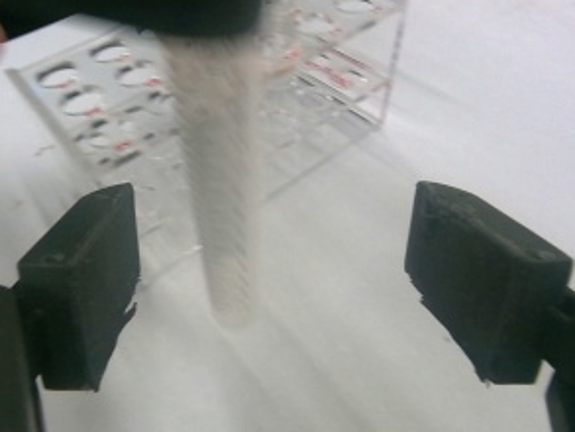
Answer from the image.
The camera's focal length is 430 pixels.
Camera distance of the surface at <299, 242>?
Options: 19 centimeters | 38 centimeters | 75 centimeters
19 centimeters
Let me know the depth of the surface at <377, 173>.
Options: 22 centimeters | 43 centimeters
22 centimeters
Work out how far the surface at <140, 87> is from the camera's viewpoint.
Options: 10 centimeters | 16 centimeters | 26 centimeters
16 centimeters
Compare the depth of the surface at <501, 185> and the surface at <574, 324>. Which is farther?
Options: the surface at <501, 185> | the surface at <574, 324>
the surface at <501, 185>
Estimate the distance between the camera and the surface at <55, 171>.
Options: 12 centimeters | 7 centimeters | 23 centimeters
23 centimeters
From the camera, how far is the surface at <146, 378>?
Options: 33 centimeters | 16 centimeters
16 centimeters
